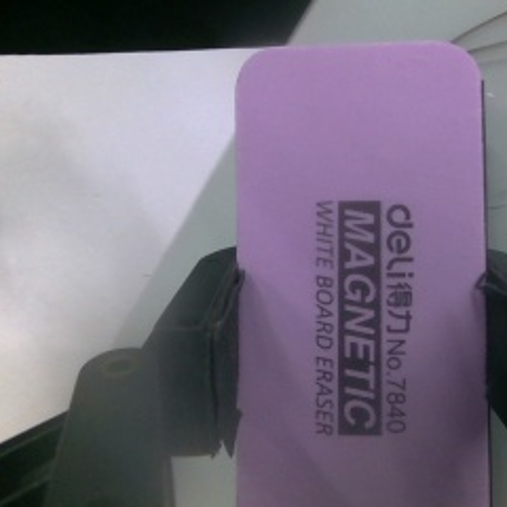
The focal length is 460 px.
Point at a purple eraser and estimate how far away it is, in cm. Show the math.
Location: (362, 184)
Opposite edges: (248, 274), (480, 274)
Span in the image = 480 - 248 = 232 px
Physical span: about 4.6 cm
Depth = focal length * physical span / span in the image = 460 * 4.6 / 232 = 9.1 cm
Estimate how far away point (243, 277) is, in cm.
9.3
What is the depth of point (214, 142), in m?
0.376
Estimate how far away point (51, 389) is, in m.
0.220
